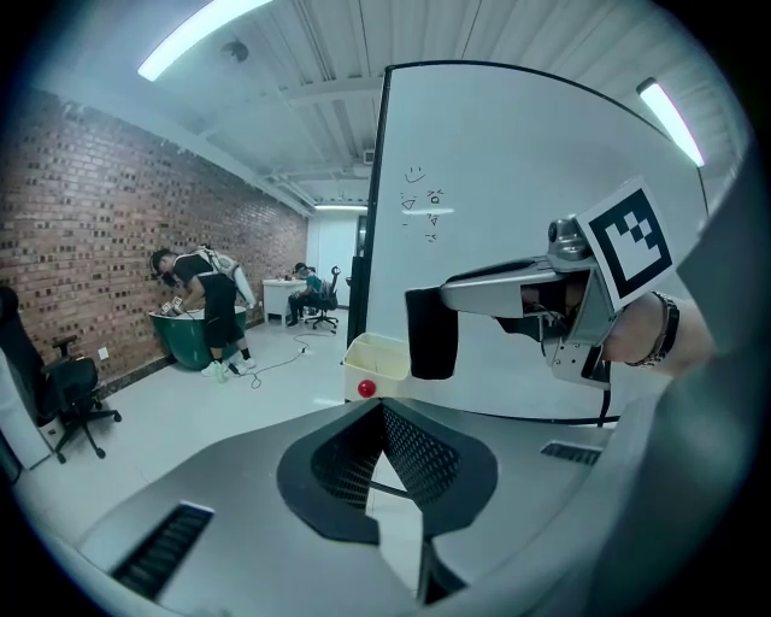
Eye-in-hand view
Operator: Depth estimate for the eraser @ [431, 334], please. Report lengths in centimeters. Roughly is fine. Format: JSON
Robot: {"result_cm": 19}
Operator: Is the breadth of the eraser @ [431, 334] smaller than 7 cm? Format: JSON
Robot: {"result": true}
